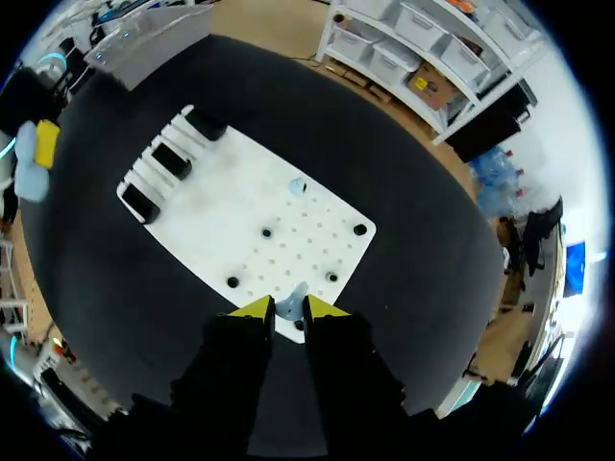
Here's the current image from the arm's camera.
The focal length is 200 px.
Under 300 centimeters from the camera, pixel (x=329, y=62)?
yes

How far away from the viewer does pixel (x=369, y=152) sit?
~24.5 centimeters

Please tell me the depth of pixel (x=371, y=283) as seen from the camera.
~21.6 centimeters

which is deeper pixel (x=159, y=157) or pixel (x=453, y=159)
pixel (x=453, y=159)

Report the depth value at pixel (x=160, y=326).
~17.7 centimeters

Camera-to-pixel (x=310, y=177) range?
~22.8 centimeters

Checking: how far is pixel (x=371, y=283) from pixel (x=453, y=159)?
~166.9 centimeters

